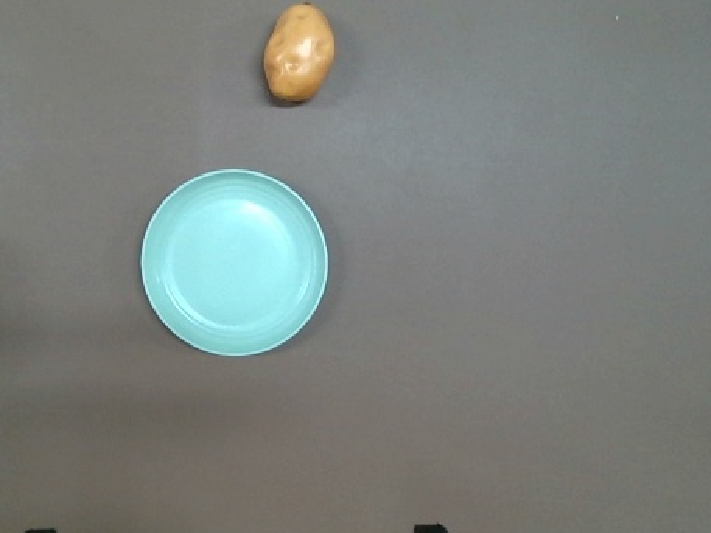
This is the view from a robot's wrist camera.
> How wide is the potato, for grasping purposes in cm?
About 6.5 cm.
> Measure the straight-line distance from the plate @ (235, 264) to the potato @ (299, 53). Report lengths in cm.
roughly 21.8 cm
